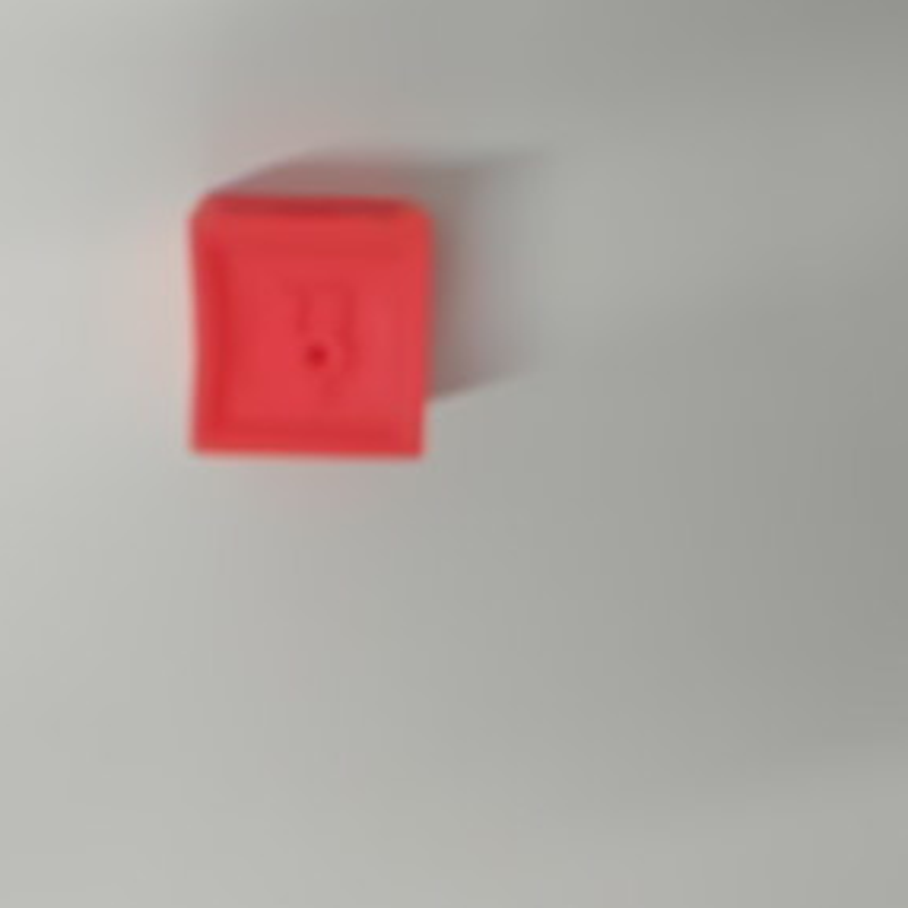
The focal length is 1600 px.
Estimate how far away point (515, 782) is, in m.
0.444
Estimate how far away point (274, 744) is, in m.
0.441
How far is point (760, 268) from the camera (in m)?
0.404
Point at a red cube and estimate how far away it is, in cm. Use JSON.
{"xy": [312, 284], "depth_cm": 35.8}
